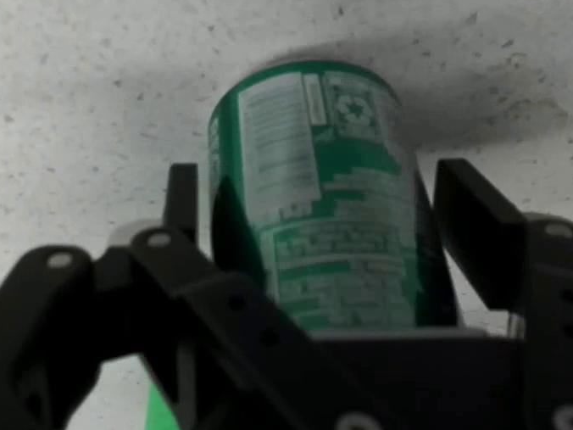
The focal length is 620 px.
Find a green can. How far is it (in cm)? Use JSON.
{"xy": [334, 226], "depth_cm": 13.2}
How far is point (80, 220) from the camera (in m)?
0.225
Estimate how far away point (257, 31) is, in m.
0.168
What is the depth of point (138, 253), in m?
0.117
